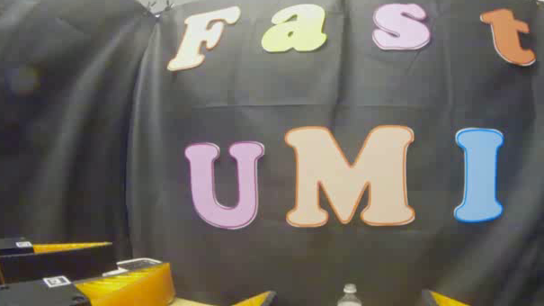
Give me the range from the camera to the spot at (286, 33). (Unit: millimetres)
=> about 942 millimetres
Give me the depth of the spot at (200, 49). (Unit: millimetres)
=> about 1035 millimetres
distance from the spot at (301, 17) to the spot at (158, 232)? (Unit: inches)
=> about 38.9 inches
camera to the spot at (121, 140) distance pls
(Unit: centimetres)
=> about 102.8 centimetres
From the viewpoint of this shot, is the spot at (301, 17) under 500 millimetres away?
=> no
